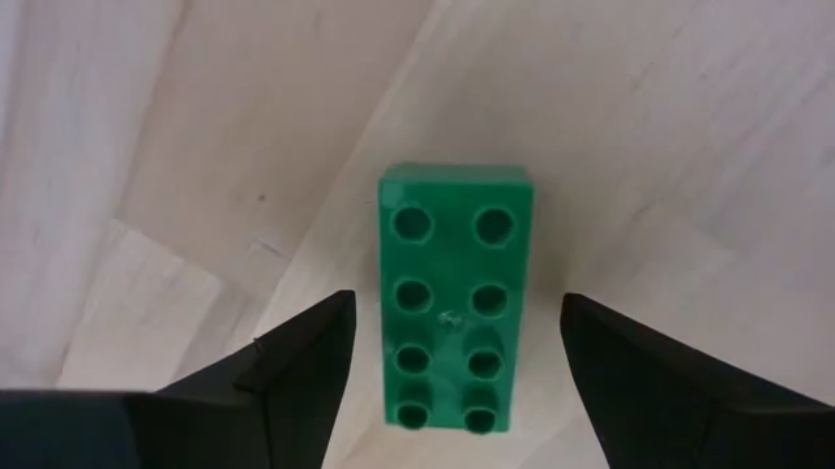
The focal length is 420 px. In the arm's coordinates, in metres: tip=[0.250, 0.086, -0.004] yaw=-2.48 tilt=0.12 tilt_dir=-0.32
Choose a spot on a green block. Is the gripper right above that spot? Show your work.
Green block: pixel (453, 298)
Going straight down, the gripper lands at: (460, 312)
Error right in the picture ≈ -0.002 m
Error up in the picture ≈ 0.008 m
Picture right, in the arm's axes = (cos(yaw), sin(yaw)) = (cos(-2.48), sin(-2.48)) = (-0.789, -0.614)
Picture up, in the arm's axes = (-sin(yaw), cos(yaw)) = (0.614, -0.789)
Move = error right * picture right + error up * picture up = -0.002 * (-0.789, -0.614) + 0.008 * (0.614, -0.789) = (0.006, -0.005) m
Target = tip + move = (0.250, 0.086) + (0.006, -0.005) = (0.256, 0.081) m
Distance to move = sqrt(0.006^2 + (-0.005)^2) = 0.008 m
Lined up (within 0.02 m)? 0.008 < 0.02, so yes
